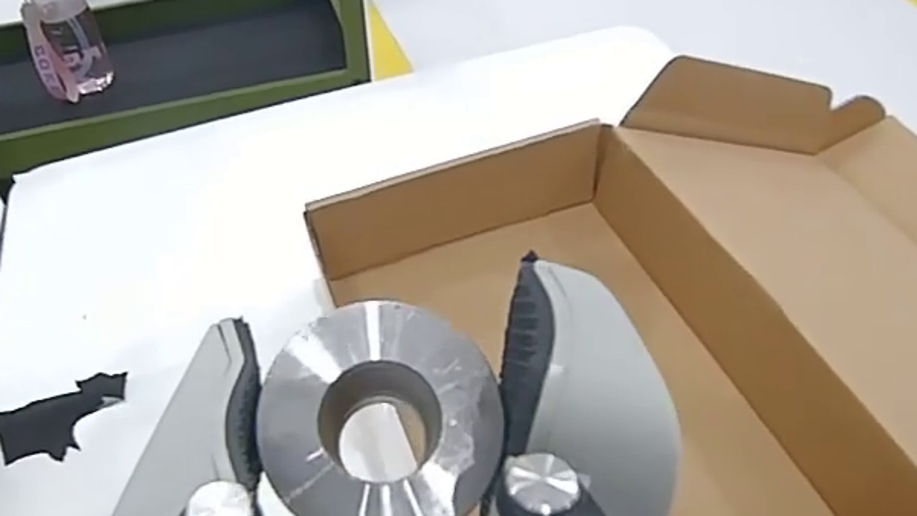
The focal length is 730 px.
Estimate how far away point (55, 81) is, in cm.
102.7
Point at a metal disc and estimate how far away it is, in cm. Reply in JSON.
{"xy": [379, 351], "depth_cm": 11.4}
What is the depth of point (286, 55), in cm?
105.5
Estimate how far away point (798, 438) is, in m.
0.367
